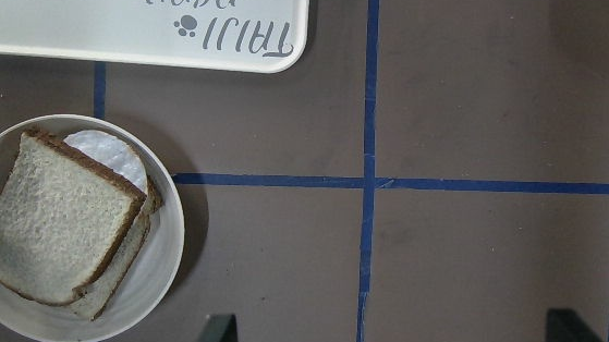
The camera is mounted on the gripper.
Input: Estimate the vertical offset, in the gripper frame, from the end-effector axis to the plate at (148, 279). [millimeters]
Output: 100 mm down.
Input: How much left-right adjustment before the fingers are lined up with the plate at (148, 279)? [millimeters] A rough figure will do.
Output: 195 mm to the left.
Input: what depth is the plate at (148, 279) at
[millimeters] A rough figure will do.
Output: 457 mm.
